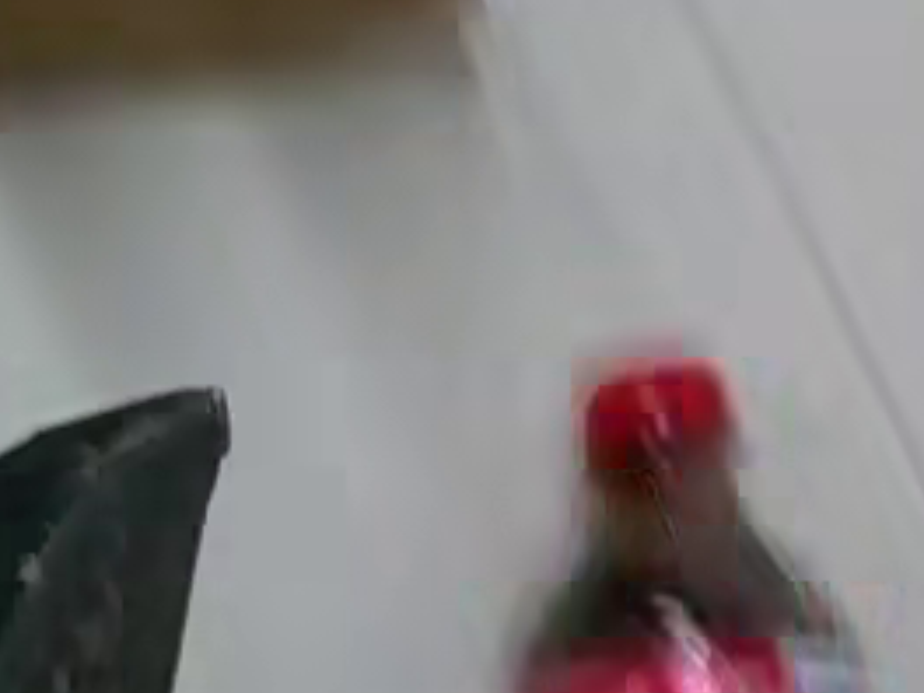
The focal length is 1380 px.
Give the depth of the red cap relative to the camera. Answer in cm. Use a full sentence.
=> The range from the camera to the red cap is 21.2 cm.
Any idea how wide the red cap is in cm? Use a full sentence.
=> Side to side, the width of the red cap is about 2.3 cm.
